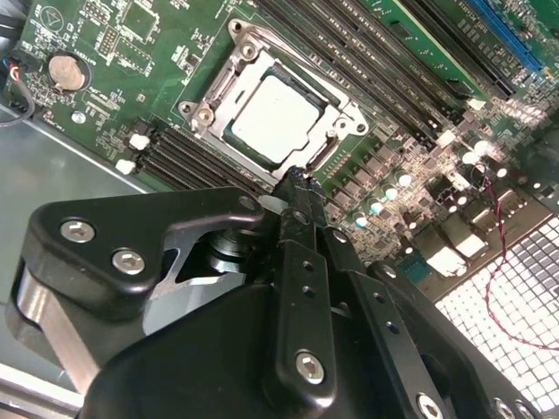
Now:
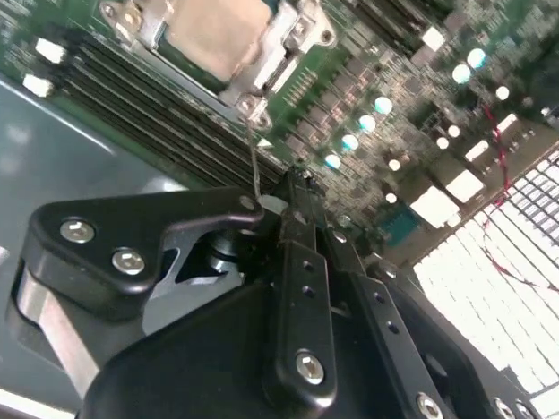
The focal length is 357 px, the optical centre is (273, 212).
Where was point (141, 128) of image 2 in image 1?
hidden
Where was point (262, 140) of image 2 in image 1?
hidden
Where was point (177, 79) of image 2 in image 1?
[237, 158]
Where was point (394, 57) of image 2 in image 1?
[415, 143]
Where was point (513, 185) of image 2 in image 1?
[511, 248]
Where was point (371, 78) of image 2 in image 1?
[396, 158]
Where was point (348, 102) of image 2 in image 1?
[376, 176]
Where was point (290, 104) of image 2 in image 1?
[328, 177]
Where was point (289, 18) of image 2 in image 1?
[332, 116]
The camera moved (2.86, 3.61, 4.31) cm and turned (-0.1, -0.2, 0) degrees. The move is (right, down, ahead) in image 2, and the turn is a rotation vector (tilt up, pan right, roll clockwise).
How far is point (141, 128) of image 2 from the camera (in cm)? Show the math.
Match in image 1: hidden, so can't triangulate
Depth by eye ≈ 20.6 cm
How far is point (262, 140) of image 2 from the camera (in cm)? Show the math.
Match in image 1: hidden, so can't triangulate
Depth by eye ≈ 20.9 cm
